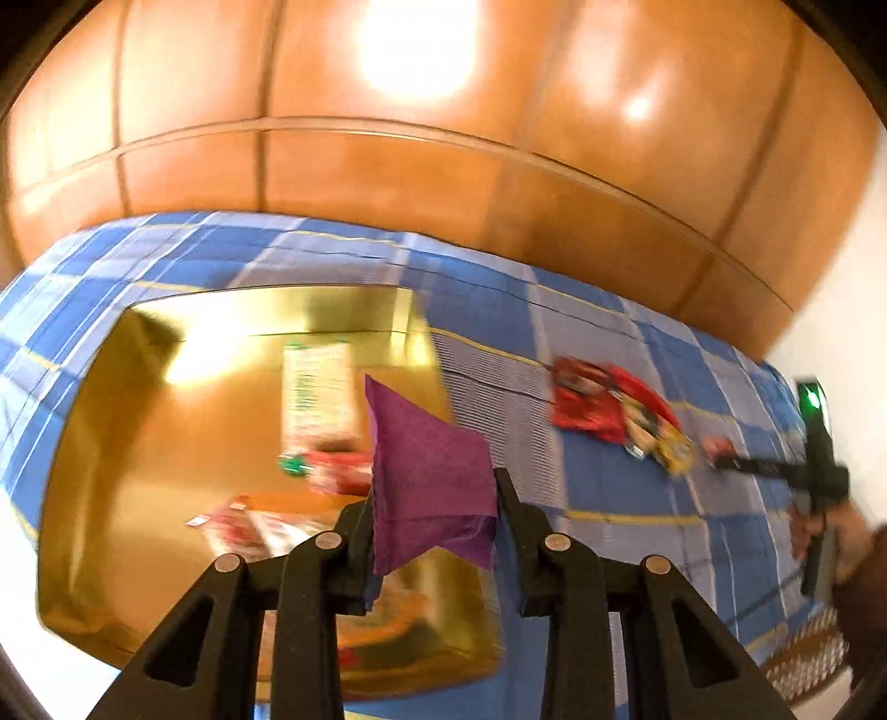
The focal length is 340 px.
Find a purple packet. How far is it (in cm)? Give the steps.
Pixel: (427, 471)
Opposite edges: (371, 476), (493, 472)
Size in the image = sqrt((493 - 371)**2 + (476 - 472)**2) = 122 px
Actual size ~ 3.6 cm
Depth = focal length * actual size / size in the image = 340 * 3.6 / 122 = 10.0 cm
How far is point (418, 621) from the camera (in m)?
0.160
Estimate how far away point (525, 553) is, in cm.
7.1
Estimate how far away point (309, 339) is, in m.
0.279
